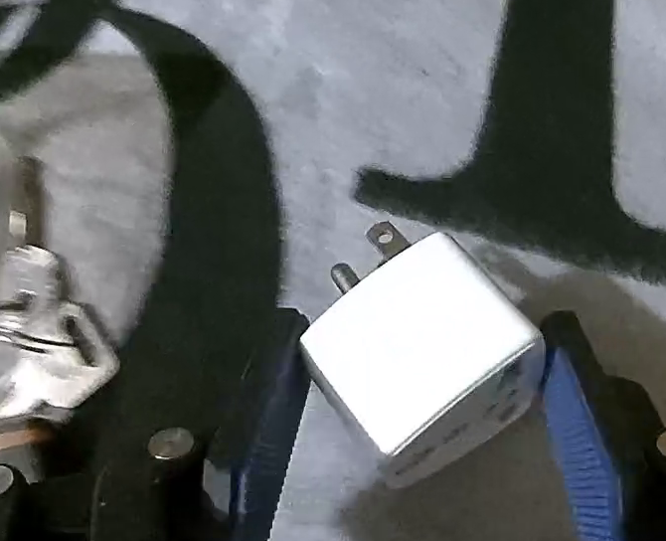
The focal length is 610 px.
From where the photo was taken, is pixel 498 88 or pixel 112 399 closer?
pixel 112 399

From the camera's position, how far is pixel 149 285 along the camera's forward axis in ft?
0.517

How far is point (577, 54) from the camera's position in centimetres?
18.3

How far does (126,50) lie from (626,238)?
0.576 ft

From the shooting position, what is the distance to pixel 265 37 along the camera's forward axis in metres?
0.198

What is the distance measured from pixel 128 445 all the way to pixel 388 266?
0.078m

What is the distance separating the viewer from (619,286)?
0.147 metres

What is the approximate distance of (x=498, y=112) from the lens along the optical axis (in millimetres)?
176

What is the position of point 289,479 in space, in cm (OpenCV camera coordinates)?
(-1.1, 4.7, 13.2)

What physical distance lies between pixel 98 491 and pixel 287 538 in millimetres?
64

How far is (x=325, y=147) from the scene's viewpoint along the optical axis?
17.5 centimetres

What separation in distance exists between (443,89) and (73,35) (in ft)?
0.463

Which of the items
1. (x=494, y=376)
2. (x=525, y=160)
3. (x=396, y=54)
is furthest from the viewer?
(x=396, y=54)

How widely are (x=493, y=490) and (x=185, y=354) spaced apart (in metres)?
0.079

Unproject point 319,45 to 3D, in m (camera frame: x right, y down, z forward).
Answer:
(-0.006, -0.074, 0.194)

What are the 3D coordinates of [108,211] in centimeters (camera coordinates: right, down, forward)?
(-6.5, -1.5, 16.9)

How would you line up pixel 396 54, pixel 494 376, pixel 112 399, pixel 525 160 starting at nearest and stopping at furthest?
1. pixel 494 376
2. pixel 112 399
3. pixel 525 160
4. pixel 396 54

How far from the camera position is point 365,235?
161mm

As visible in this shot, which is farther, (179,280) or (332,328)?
(179,280)

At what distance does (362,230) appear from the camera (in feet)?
0.529

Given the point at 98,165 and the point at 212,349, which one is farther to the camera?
the point at 98,165

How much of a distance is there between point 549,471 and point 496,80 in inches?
4.69

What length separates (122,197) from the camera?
17.1 centimetres
